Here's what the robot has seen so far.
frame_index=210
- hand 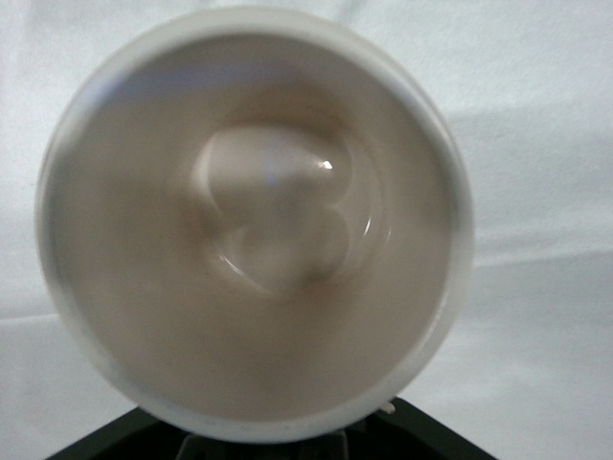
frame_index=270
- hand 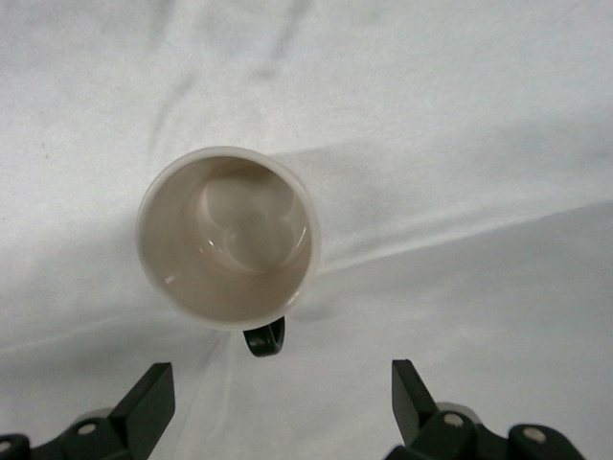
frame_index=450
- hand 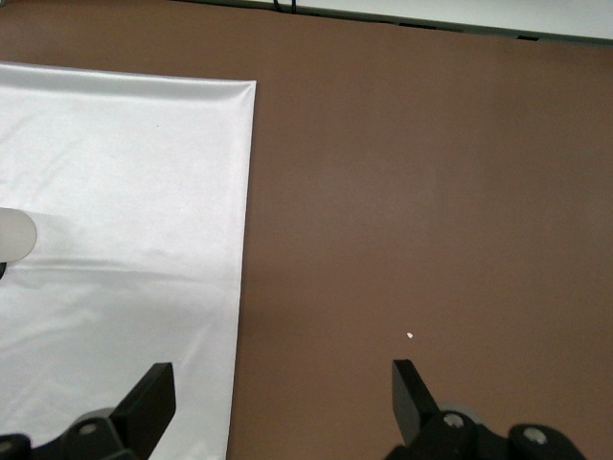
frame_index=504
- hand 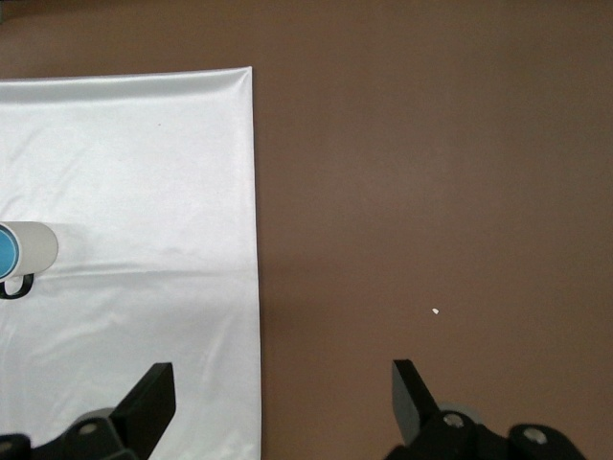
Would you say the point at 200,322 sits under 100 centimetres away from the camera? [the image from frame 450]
yes
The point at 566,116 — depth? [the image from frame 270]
Maybe 25 centimetres.
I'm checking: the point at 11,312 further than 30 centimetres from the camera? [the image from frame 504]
yes
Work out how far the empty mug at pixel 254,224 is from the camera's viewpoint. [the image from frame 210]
17 centimetres, roughly.
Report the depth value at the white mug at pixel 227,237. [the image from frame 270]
I'd say 26 centimetres.
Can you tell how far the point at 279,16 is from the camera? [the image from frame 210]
That's 21 centimetres.
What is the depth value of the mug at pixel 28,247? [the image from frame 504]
About 57 centimetres.
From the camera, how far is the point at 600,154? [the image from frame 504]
58 centimetres.
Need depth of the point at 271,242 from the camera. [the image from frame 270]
The camera is 26 centimetres from the point at 271,242.
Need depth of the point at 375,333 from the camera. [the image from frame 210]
It's 17 centimetres away.
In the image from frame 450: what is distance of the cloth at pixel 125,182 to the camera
62 centimetres, roughly.
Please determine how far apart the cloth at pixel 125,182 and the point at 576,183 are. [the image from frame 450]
Around 77 centimetres.
